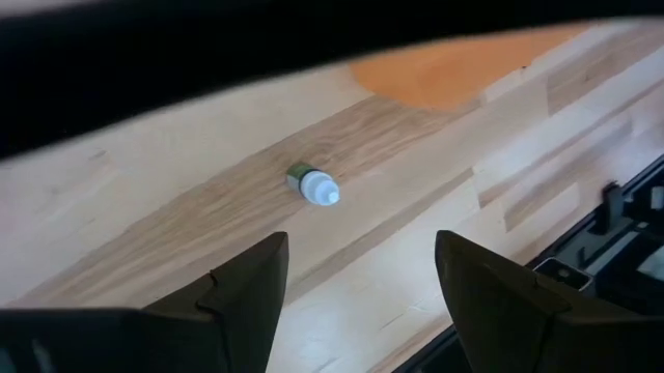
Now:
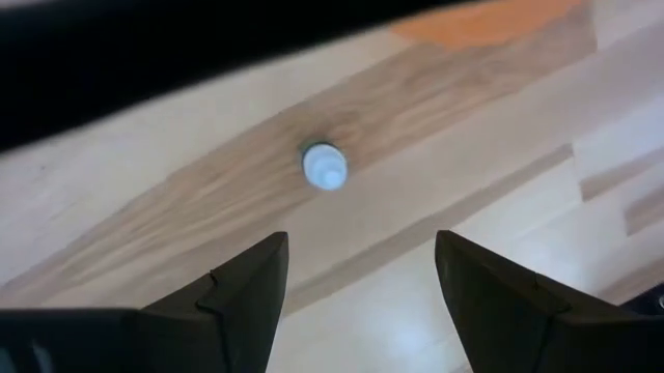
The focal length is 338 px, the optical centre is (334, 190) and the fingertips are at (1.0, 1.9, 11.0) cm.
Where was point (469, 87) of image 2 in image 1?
[407, 127]
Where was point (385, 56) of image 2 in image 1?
[351, 104]
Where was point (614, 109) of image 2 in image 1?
[496, 143]
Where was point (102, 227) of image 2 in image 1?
[106, 248]
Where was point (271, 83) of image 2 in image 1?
[264, 121]
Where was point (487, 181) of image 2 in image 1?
[420, 195]
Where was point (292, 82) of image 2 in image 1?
[281, 120]
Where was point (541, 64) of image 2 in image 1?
[451, 112]
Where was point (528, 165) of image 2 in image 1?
[446, 183]
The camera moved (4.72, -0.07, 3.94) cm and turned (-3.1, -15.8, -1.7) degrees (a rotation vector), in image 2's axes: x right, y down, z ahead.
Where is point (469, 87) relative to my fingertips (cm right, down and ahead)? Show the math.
In image 1: (407, 127)
Lens distortion: small
With the camera's turn undone = (407, 127) rotated by (3.1, 15.8, 1.7) degrees = (518, 104)
Parallax in x = 518 - 469 = 49 px
Pixels from centre = 518 - 334 = 184 px
Depth = (focal length · move right - pixels from centre · move ahead) / parallax = (338 · 4.72 - 184 · 3.94) / 49 = (1595.36 - 724.96) / 49 = 870.4 / 49 = 17.8 cm
Right of the camera = (x - centre x) · depth / focal length = (469 - 334) · 17.8 / 338 = 7.1 cm
Down from the camera = (y - centre y) · depth / focal length = (87 - 190) · 17.8 / 338 = -5.4 cm
From the fingertips = (right, down, depth) - fingertips = (7.1, -5.4, 17.8) - (1.0, 1.9, 11.0) = (6.1, -7.3, 6.8) cm
Between the fingers? no
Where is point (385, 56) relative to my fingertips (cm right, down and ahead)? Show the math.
In image 1: (351, 104)
Lens distortion: small
With the camera's turn undone = (351, 104) rotated by (3.1, 15.8, 1.7) degrees = (452, 81)
Parallax in x = 452 - 385 = 67 px
Pixels from centre = 452 - 334 = 118 px
Depth = (focal length · move right - pixels from centre · move ahead) / parallax = (338 · 4.72 - 118 · 3.94) / 67 = (1595.36 - 464.92) / 67 = 1130.44 / 67 = 16.9 cm
Right of the camera = (x - centre x) · depth / focal length = (385 - 334) · 16.9 / 338 = 2.5 cm
Down from the camera = (y - centre y) · depth / focal length = (56 - 190) · 16.9 / 338 = -6.7 cm
From the fingertips = (right, down, depth) - fingertips = (2.5, -6.7, 16.9) - (1.0, 1.9, 11.0) = (1.5, -8.6, 5.9) cm
Between the fingers? no
